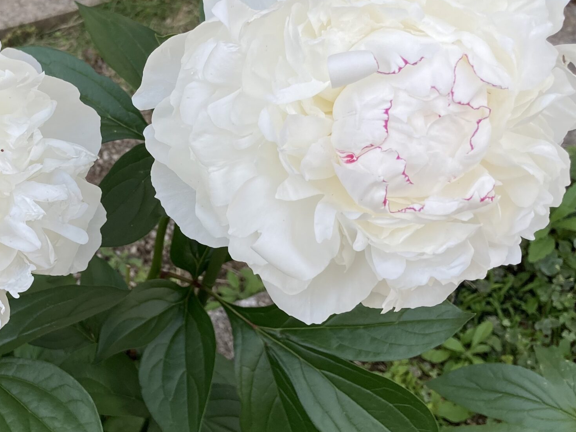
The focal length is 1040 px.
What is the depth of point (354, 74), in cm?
35.3
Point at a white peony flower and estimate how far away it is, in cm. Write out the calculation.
Location: (367, 103)
Edge pixels: (163, 199), (567, 2)
Size in the image = sqrt((567 - 163)^2 + (199 - 2)^2) = 449 px
Real size: about 15.7 cm
Depth = focal length * real size / size in the image = 1040 * 15.7 / 449 = 36.4 cm
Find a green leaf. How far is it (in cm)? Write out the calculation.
Location: (368, 331)
Edge pixels: (236, 309), (458, 329)
Size in the image = sqrt((458 - 236)^2 + (329 - 309)^2) = 223 px
Real size: about 10.3 cm
Depth = focal length * real size / size in the image = 1040 * 10.3 / 223 = 48.0 cm
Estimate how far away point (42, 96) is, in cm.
39.3
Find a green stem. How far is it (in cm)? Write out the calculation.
Location: (159, 248)
Edge pixels: (153, 278), (165, 216)
Size in the image = sqrt((165 - 153)^2 + (278 - 216)^2) = 63 px
Real size: about 3.1 cm
Depth = focal length * real size / size in the image = 1040 * 3.1 / 63 = 51.2 cm
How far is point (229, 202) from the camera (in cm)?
36.4
